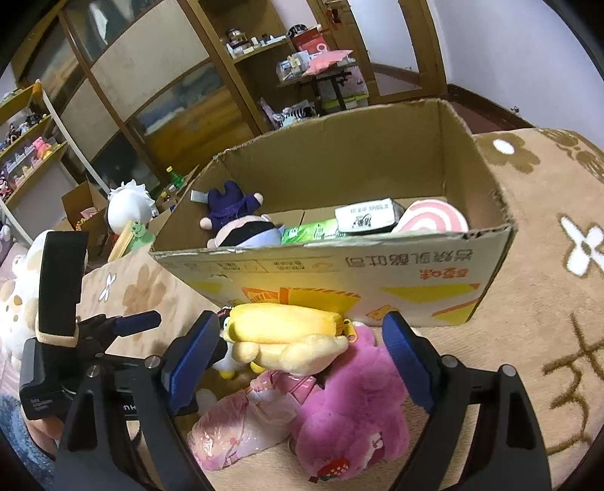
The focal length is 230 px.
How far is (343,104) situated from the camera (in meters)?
0.975

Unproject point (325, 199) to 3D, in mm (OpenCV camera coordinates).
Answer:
(28, -58, 256)

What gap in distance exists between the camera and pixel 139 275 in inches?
14.48

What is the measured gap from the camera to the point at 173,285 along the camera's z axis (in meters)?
0.305

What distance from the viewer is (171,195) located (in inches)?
39.56

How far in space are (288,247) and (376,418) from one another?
106 millimetres

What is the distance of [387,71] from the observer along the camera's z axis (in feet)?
4.247

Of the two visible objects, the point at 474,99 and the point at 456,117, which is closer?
the point at 456,117

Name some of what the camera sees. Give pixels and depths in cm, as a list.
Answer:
- magenta bear (350, 400): 10.8 cm
- pink-swirled cushion (433, 219): 13.4 cm

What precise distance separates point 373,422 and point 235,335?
0.095 metres

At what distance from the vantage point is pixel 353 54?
3.866ft

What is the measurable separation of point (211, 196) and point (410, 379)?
0.742ft

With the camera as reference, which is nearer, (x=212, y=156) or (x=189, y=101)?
(x=189, y=101)

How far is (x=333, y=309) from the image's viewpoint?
0.151 m

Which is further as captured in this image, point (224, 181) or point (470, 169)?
point (224, 181)

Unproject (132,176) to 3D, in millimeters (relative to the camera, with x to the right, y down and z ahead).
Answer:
(-1191, -520, 1265)

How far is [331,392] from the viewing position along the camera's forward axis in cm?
11.9

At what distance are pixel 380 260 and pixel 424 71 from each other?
203.0cm
